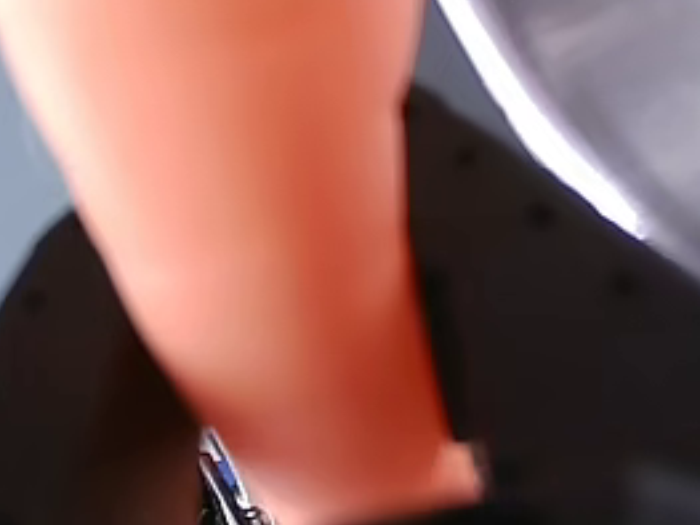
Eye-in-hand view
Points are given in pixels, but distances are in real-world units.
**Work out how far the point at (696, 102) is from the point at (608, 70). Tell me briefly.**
20 millimeters or so.

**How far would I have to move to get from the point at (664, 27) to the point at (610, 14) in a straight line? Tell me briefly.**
roughly 13 millimeters

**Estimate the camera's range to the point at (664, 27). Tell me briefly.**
About 241 millimeters.

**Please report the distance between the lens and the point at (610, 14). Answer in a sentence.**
The depth is 240 millimeters.

